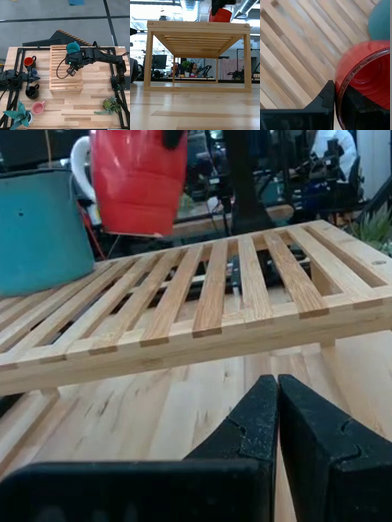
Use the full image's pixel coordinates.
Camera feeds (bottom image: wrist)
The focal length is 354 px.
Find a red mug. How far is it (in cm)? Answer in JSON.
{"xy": [135, 179], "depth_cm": 30.5}
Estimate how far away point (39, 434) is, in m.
0.463
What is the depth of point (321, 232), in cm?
35.2
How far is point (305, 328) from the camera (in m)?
0.194
